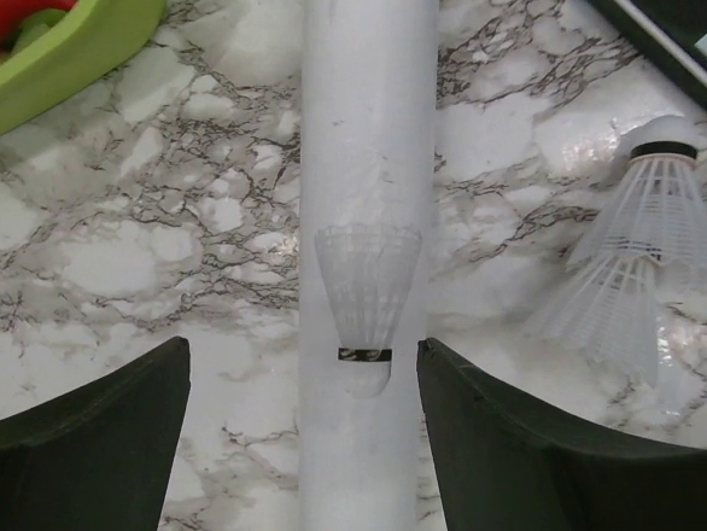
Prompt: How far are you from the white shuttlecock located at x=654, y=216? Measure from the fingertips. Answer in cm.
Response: 17.4 centimetres.

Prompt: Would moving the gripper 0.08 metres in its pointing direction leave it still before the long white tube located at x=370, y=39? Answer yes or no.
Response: Yes.

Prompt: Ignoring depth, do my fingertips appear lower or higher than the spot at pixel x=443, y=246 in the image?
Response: Lower.

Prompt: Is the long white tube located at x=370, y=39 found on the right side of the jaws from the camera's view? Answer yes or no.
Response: Yes.

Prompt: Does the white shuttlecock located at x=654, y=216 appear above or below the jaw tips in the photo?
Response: Above.

